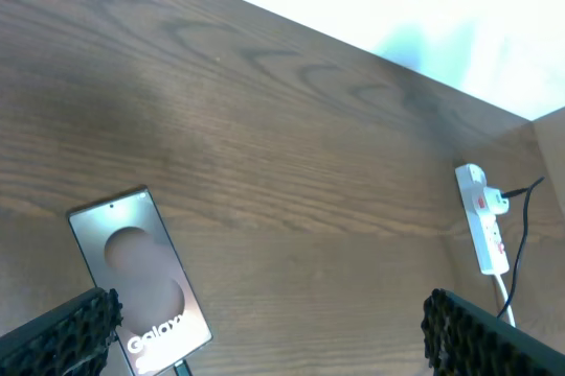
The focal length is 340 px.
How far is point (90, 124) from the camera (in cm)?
34.2
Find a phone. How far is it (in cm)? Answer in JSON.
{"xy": [127, 249], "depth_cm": 31.5}
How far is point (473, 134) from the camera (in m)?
0.76
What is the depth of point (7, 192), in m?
0.29
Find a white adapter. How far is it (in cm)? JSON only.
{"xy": [484, 204], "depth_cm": 59.9}
